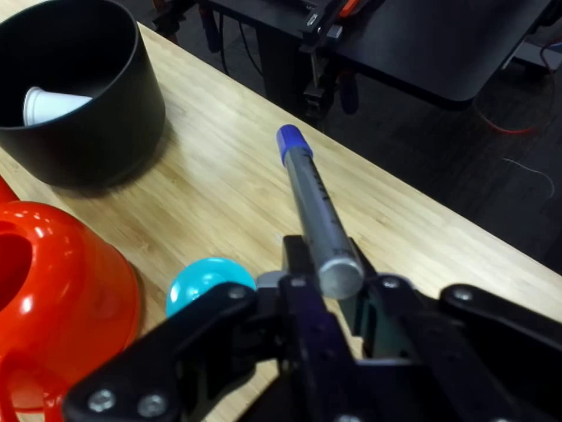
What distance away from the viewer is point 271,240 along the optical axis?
287mm

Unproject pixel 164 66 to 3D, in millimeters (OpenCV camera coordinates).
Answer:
(-107, -132, 385)

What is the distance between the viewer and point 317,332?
9.8 cm

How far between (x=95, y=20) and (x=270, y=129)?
0.512ft

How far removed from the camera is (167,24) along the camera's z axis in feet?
2.178

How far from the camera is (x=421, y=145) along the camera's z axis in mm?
1407

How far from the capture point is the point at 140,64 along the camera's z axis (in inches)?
10.72

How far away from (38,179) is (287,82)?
1.461 feet

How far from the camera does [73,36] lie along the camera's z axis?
326 millimetres

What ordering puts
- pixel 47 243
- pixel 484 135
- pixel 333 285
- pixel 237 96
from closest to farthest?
pixel 333 285 < pixel 47 243 < pixel 237 96 < pixel 484 135

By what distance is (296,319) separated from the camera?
102 millimetres

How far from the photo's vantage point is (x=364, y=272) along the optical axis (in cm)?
13.9

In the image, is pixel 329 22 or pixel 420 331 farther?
pixel 329 22

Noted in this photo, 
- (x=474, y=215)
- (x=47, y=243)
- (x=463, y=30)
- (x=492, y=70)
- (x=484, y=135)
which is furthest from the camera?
(x=484, y=135)

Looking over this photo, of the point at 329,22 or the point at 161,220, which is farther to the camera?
the point at 329,22

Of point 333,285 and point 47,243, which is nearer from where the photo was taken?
point 333,285

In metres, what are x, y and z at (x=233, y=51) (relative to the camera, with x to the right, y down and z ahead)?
(-0.184, -0.608, 1.633)

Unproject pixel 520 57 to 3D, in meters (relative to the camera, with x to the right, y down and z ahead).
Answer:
(0.771, -0.499, 1.465)

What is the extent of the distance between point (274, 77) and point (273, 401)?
2.129ft

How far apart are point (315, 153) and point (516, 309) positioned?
0.215 m

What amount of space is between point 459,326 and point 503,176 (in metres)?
1.362

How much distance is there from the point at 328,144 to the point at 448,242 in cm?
10.7

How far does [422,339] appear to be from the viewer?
0.098 m
